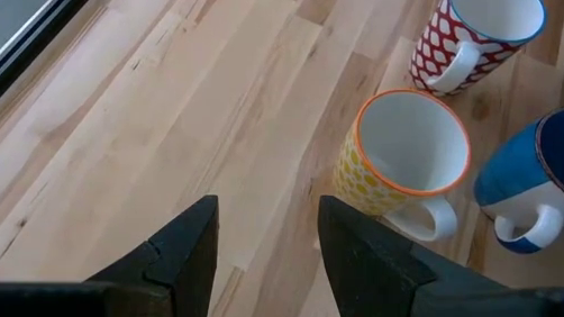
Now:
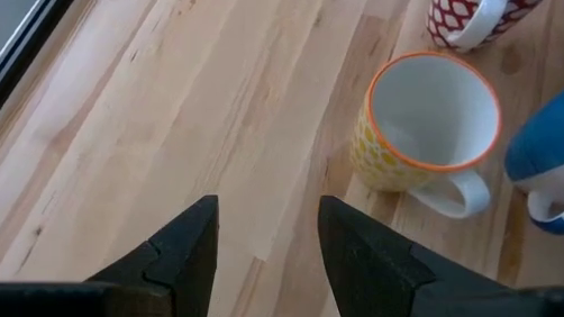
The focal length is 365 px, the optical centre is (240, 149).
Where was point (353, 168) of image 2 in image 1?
[335, 190]
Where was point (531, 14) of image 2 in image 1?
[500, 68]
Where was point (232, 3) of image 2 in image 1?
[234, 28]
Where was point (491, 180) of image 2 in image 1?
[458, 208]
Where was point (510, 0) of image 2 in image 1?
[482, 54]
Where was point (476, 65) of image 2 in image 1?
[451, 107]
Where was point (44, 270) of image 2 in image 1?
[24, 261]
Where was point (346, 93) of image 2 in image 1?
[333, 121]
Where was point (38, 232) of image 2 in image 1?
[23, 223]
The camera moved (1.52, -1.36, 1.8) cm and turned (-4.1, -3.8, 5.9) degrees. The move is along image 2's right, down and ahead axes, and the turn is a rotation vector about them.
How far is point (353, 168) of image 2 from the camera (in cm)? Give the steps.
In image 1: (335, 190)
Lens distortion: small
With the camera's turn undone = (335, 190) rotated by (4.1, 3.8, -5.9) degrees = (363, 153)
Parallax in y = 153 - 168 = -15 px
Pixels from centre = 153 - 149 = 4 px
Depth = (focal length * move down - pixels from centre * move ahead) / parallax = (365 * (-1.36) - 4 * 1.8) / (-15) = (-496.4 - 7.2) / (-15) = -503.6 / (-15) = 33.6 cm
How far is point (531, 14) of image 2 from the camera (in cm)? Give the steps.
In image 1: (500, 68)
Lens distortion: small
With the camera's turn undone = (500, 68) rotated by (4.1, 3.8, -5.9) degrees = (533, 5)
Parallax in y = 5 - 14 = -9 px, too small to triangulate
Estimated depth ≈ 37.3 cm
